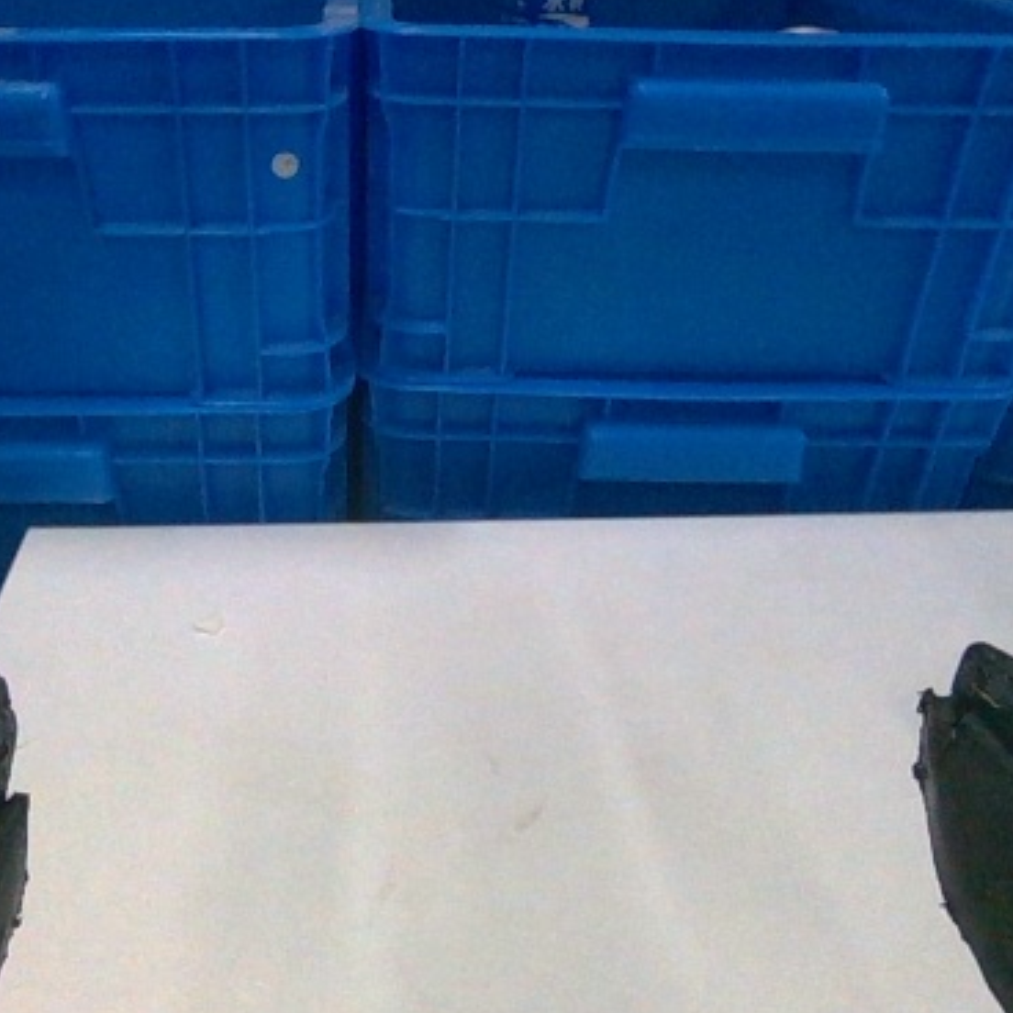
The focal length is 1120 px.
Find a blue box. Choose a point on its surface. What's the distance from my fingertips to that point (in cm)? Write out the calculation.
Where the fingertips would meet: pixel (473, 709), depth: about 10.0 cm
Blue box: pixel (452, 450), depth: about 53.4 cm
Forward = object depth - fingertip depth = 53.4 - 10.0 = 43.4 cm
Right of the fingertips: about 2.7 cm
Down from the fingertips: about -2.6 cm
Straight-line distance = sqrt(forward^2 + right^2 + down^2) = sqrt(43.4^2 + 2.7^2 + (-2.6)^2) = 43.6 cm
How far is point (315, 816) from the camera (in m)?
0.365
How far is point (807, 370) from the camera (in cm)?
51.6
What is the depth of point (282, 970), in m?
0.315
